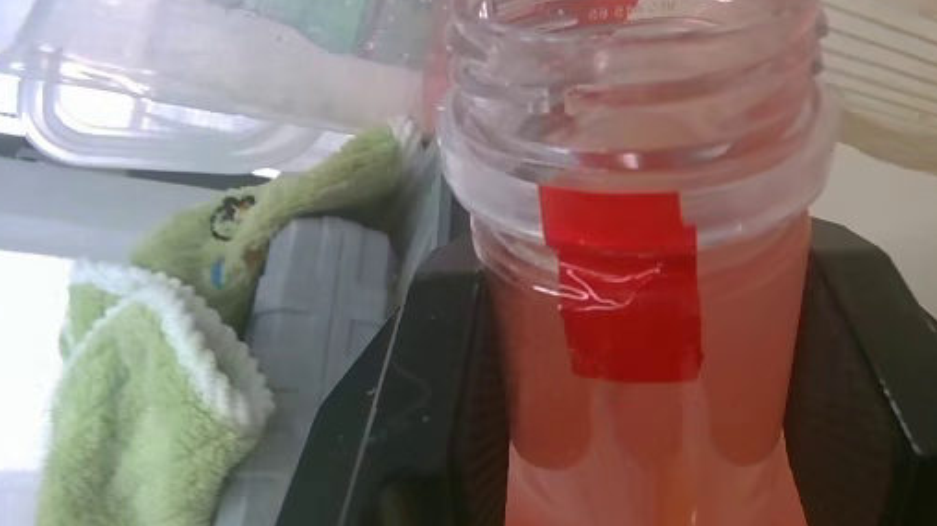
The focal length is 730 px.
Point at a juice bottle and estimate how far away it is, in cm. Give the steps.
Pixel: (648, 434)
Opposite edges: (489, 277), (803, 277)
Size in the image = 803 - 489 = 314 px
True size ≈ 3.0 cm
Distance = focal length · true size / size in the image = 730 · 3.0 / 314 = 7.0 cm
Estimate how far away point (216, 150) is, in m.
0.327
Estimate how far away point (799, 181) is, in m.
0.066
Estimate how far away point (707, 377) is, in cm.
6.9
